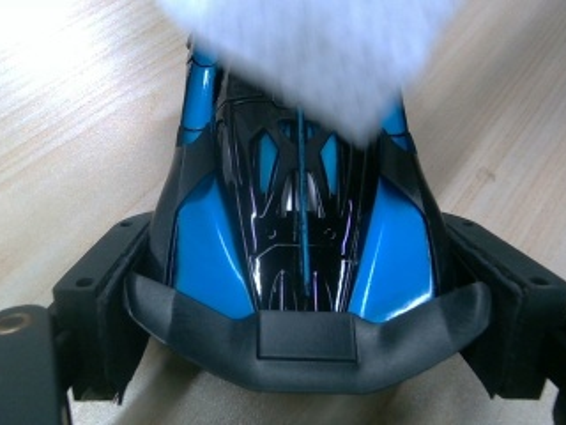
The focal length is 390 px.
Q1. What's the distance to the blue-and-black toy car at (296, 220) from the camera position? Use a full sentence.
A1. The range from the camera to the blue-and-black toy car at (296, 220) is 7.5 cm.

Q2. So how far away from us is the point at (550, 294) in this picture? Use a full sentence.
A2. In camera coordinates, the point at (550, 294) has a depth of 6.3 cm.

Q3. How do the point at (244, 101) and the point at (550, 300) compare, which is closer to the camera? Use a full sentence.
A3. The point at (244, 101) and the point at (550, 300) differ in depth, and the closer of them is the point at (550, 300).

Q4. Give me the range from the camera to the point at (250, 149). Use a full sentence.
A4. Measured from the camera, the point at (250, 149) is 8.2 cm away.

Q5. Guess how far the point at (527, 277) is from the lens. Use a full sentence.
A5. The point at (527, 277) lies at roughly 6.6 cm from the camera.

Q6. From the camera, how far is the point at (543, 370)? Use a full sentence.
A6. The point at (543, 370) sits 6.7 cm from the camera.

